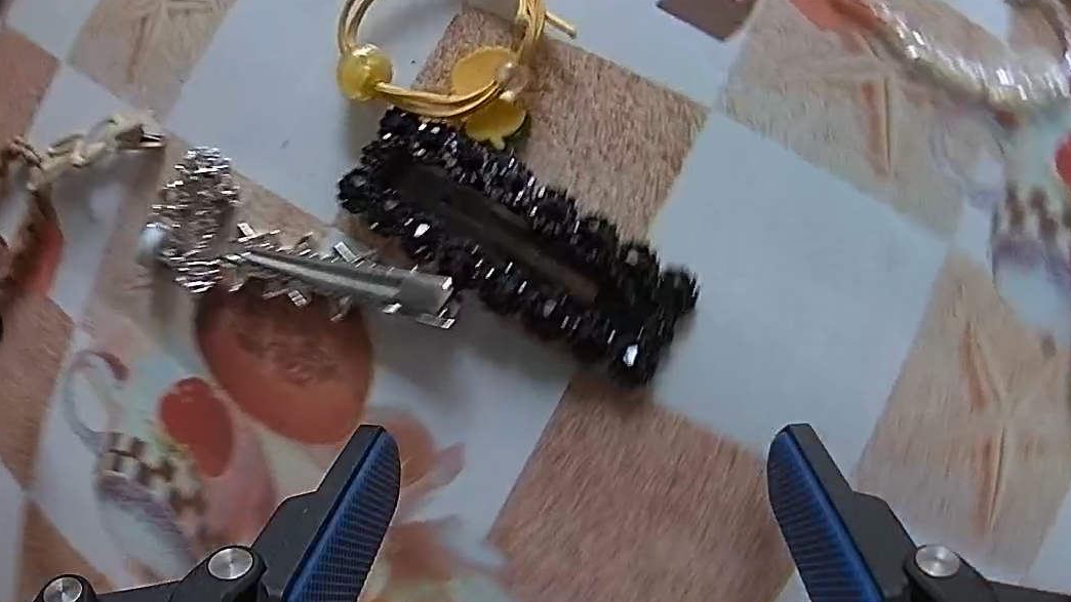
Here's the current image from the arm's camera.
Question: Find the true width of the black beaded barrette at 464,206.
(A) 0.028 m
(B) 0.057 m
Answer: A

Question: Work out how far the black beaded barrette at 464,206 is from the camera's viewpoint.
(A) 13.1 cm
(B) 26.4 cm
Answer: A

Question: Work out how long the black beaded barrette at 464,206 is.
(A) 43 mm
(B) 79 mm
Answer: B

